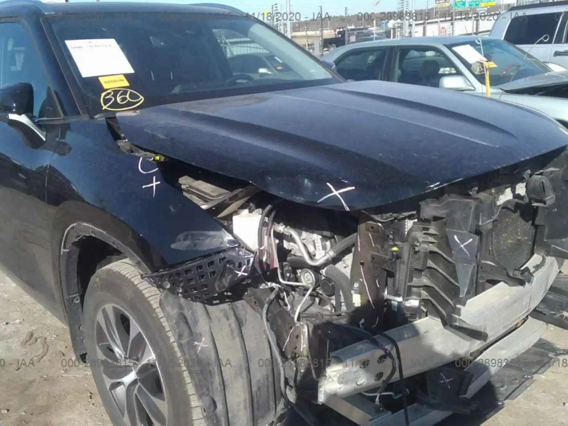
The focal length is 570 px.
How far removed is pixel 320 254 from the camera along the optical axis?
2.27m

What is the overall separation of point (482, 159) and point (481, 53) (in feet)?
17.0

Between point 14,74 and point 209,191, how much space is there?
1621mm

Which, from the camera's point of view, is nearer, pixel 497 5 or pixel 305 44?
pixel 305 44

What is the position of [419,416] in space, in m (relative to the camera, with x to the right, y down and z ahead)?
(0.52, 0.78, 2.23)

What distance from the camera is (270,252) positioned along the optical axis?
216 cm

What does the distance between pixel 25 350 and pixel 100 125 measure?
1871mm

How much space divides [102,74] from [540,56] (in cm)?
848

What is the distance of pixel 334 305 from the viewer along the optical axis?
7.43 ft

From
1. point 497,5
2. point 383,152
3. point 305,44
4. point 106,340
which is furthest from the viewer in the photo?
point 497,5

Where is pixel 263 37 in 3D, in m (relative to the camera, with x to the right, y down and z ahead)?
(-0.14, -1.19, 3.91)

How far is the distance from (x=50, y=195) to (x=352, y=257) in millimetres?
1386

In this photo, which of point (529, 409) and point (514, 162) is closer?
point (514, 162)

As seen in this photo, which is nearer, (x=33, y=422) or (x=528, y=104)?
(x=33, y=422)

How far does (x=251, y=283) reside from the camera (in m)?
2.08

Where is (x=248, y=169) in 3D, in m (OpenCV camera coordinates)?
(-0.12, -0.15, 1.98)

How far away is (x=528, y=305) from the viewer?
2550mm

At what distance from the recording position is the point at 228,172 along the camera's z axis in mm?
1989

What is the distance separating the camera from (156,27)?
10.7 ft

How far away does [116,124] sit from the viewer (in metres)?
2.49

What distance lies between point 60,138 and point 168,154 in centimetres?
74

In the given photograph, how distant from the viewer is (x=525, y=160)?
7.34ft

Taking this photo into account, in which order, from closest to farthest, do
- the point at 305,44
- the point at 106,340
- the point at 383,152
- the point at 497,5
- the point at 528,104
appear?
the point at 383,152 → the point at 106,340 → the point at 528,104 → the point at 305,44 → the point at 497,5
